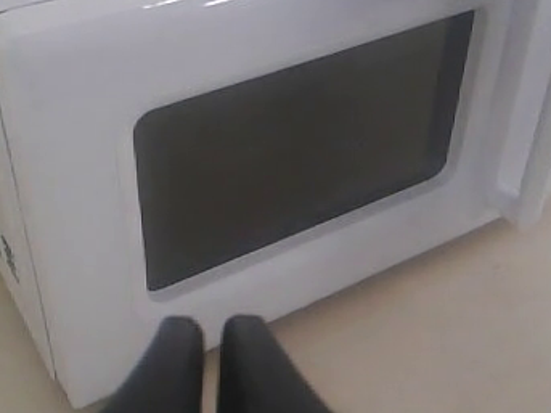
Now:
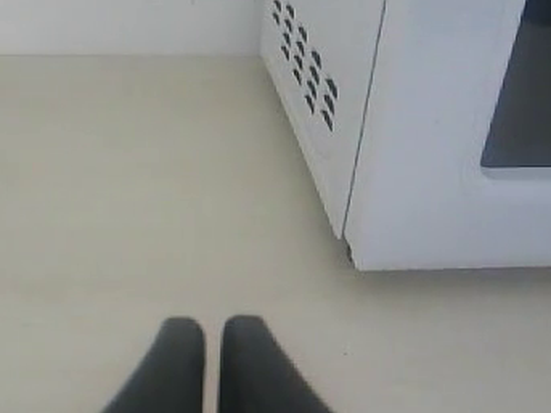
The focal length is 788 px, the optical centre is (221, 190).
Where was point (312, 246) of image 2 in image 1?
[35, 384]
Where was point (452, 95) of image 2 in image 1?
[104, 259]
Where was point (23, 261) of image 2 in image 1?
out of view
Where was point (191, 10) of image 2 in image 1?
out of view
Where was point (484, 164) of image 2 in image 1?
[151, 289]
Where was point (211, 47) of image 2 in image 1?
out of view
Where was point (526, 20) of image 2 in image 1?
[143, 187]
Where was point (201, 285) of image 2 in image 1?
out of view
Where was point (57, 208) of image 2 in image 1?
out of view
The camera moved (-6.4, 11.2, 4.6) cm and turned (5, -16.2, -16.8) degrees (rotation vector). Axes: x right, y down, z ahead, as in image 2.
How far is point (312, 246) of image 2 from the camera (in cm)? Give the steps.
Same point in image 1: (35, 384)
Lens distortion: small
With the camera's turn undone = (35, 384) rotated by (-5, 16.2, 16.8) degrees = (199, 420)
Disparity in y = 420 - 246 = 174 px
Pixels from centre = 420 - 190 = 230 px
Depth = (focal length * move down - pixels from centre * move ahead) / disparity = (788 * 11.2 - 230 * 4.6) / 174 = (8825.6 - 1058) / 174 = 7767.6 / 174 = 44.6 cm
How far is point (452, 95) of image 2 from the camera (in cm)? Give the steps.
Same point in image 1: (104, 259)
Lens distortion: small
With the camera's turn undone = (104, 259) rotated by (-5, 16.2, 16.8) degrees = (300, 323)
Disparity in y = 323 - 95 = 228 px
Pixels from centre = 323 - 190 = 133 px
Depth = (focal length * move down - pixels from centre * move ahead) / disparity = (788 * 11.2 - 133 * 4.6) / 228 = (8825.6 - 611.8) / 228 = 8213.8 / 228 = 36.0 cm
